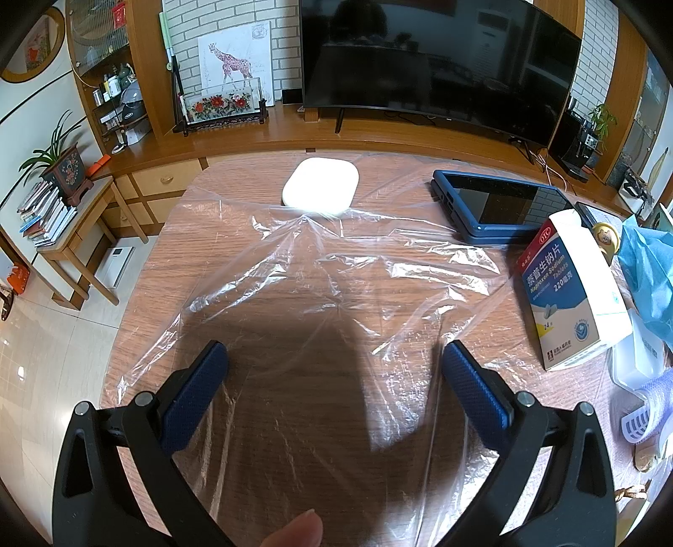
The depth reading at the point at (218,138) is 92.3 cm.
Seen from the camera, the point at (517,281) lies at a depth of 13.4 cm.
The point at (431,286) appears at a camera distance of 13.2 cm.
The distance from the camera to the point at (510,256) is 14.4 cm.
